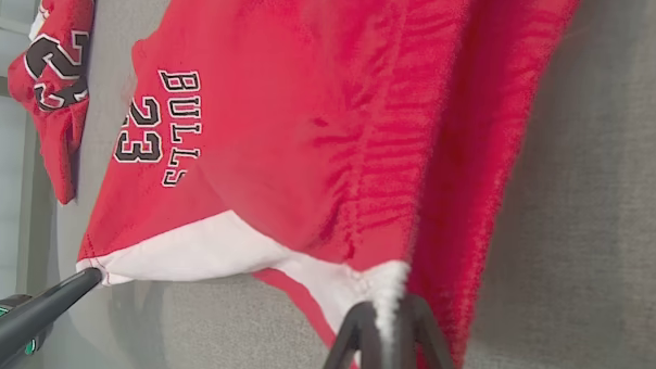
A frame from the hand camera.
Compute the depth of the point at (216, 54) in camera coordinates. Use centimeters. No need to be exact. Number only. 25
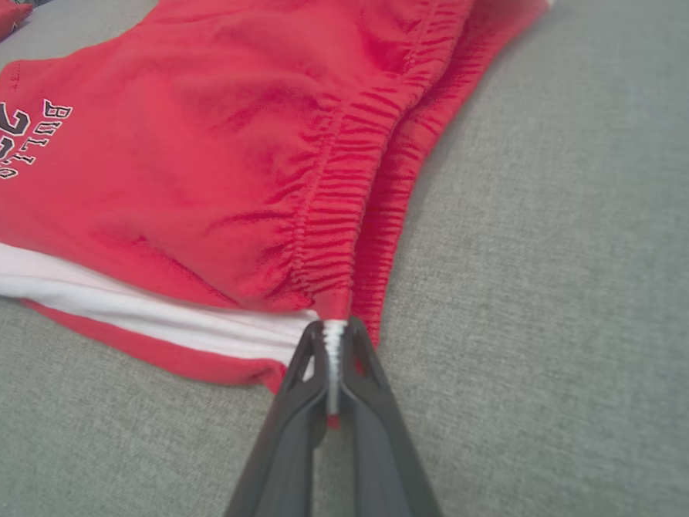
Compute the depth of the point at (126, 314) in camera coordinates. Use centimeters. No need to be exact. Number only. 12
